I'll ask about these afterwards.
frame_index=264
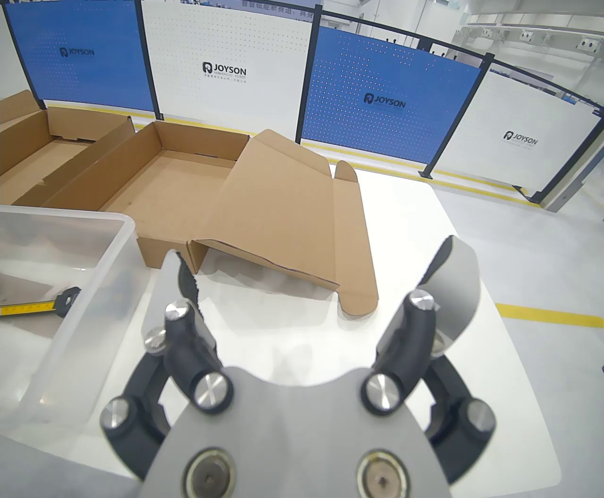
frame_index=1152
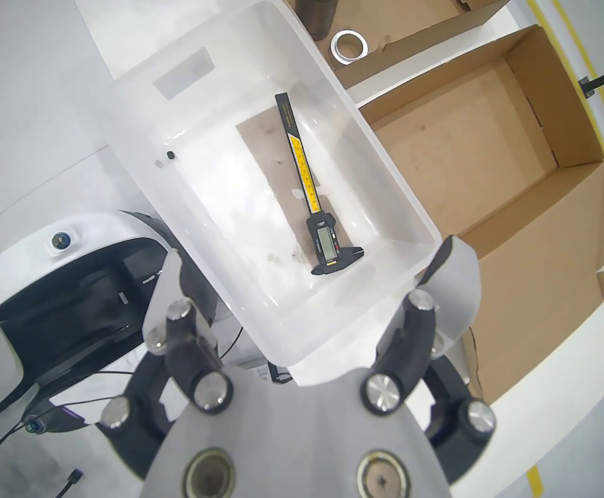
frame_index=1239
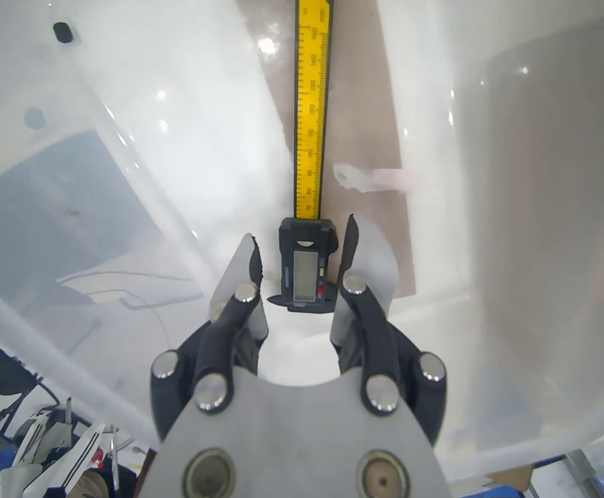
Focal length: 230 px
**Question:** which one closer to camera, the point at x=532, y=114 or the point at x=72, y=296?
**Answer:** point at x=532, y=114

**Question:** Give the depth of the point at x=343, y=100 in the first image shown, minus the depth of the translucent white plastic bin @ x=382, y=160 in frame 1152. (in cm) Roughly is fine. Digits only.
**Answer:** 190

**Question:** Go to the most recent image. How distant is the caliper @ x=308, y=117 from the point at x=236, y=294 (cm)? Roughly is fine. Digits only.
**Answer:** 9

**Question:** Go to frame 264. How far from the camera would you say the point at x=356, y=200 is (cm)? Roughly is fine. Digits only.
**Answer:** 49

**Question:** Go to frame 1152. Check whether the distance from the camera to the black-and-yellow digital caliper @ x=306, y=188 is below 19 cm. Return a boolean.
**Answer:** False

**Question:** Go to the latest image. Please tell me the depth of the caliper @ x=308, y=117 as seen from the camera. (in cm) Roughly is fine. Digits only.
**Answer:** 11

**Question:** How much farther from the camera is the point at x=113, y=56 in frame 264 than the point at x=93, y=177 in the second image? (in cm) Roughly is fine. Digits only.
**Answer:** 102

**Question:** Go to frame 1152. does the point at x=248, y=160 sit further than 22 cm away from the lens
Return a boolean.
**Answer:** True

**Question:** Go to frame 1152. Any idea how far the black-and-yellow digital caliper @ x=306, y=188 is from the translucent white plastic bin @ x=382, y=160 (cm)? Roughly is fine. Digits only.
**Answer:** 10

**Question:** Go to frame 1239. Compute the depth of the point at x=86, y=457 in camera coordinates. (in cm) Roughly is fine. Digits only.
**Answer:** 113

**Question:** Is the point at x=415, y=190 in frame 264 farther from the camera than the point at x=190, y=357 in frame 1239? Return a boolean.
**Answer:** True

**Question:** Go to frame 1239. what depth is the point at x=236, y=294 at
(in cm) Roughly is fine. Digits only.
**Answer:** 9

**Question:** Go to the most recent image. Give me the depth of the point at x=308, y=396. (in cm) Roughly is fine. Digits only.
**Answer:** 6

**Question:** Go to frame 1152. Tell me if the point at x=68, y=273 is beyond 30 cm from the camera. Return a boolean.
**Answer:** True

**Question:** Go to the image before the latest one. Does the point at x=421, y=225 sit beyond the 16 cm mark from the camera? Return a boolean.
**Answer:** True

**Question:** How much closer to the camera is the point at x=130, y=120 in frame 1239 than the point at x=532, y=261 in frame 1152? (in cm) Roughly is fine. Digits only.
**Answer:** 15

